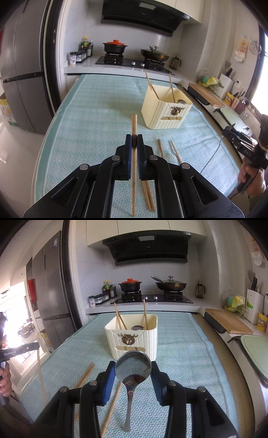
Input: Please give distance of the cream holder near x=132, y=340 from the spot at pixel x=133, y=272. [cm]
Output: 118.7
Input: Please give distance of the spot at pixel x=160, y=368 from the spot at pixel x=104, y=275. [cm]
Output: 136.6
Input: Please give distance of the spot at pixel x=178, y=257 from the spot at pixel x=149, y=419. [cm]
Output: 137.2
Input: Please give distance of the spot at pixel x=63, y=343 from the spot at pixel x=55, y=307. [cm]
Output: 76.4
